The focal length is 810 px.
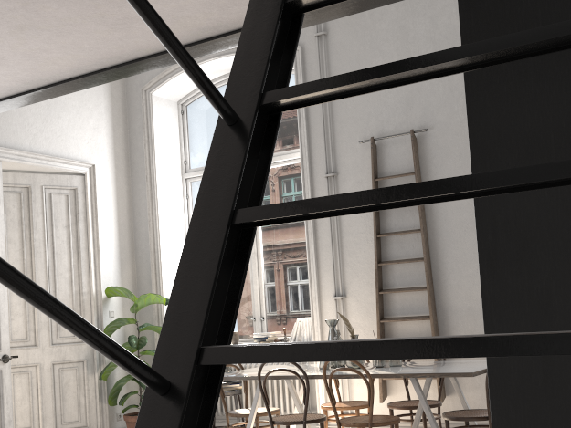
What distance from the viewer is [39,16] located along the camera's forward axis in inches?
127

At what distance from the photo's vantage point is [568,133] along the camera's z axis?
165cm

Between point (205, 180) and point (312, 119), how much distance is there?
259 inches

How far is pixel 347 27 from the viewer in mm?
7782

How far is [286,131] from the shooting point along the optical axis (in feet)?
28.3

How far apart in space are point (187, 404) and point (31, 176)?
7280 millimetres

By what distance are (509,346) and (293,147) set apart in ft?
25.1

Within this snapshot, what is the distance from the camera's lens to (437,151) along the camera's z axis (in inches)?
285

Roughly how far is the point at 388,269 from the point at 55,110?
367 cm

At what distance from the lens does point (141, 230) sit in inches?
349

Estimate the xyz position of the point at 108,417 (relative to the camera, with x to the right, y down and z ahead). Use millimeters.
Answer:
(-1816, 2086, 8112)

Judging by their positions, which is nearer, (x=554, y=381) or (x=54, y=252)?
(x=554, y=381)

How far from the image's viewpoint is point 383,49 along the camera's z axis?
7580 millimetres

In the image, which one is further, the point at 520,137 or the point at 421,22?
the point at 421,22

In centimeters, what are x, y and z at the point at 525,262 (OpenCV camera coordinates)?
(49, 10, 167)

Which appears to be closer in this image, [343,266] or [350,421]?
[350,421]

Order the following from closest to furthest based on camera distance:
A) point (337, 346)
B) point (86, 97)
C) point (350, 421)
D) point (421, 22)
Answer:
1. point (337, 346)
2. point (350, 421)
3. point (421, 22)
4. point (86, 97)

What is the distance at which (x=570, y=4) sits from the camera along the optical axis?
167 centimetres

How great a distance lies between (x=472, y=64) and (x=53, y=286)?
23.8ft

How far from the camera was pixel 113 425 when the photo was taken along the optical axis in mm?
8244

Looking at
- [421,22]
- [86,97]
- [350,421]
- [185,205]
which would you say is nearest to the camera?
[350,421]

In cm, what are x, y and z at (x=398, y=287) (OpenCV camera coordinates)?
(102, 66, 732)

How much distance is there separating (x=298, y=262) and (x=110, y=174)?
7.36 feet
